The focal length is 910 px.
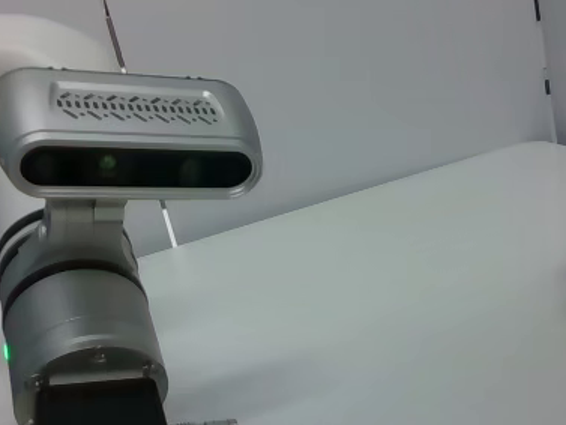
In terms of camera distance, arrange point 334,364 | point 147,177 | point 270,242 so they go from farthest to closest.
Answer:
point 270,242 → point 334,364 → point 147,177

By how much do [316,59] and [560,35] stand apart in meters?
0.235

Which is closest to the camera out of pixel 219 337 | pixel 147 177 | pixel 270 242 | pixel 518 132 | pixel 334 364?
pixel 147 177

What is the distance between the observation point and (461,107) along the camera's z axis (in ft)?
2.965

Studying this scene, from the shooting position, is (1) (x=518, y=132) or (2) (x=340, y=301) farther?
(1) (x=518, y=132)

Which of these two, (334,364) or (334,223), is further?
(334,223)

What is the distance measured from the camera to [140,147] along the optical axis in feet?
0.963

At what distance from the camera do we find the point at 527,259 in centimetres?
62.5

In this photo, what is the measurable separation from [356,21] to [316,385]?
445 millimetres

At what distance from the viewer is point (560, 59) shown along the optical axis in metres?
0.881

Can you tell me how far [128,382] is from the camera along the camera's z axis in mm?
322

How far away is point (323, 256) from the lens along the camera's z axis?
0.732m

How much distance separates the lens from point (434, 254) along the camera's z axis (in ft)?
2.224

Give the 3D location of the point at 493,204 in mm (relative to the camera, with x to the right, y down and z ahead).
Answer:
(176, -6, 758)

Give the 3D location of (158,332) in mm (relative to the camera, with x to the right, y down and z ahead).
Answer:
(-89, 86, 652)

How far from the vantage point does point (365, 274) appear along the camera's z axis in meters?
0.672

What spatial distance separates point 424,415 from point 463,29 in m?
0.523

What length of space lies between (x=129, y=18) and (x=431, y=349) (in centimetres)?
44.1

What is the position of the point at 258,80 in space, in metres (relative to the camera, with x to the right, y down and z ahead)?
(-0.022, -0.123, 0.852)

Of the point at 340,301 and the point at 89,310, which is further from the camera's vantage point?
the point at 340,301

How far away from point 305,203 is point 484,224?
22.2 cm

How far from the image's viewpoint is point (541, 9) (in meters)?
0.890

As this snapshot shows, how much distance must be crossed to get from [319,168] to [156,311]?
0.260 m
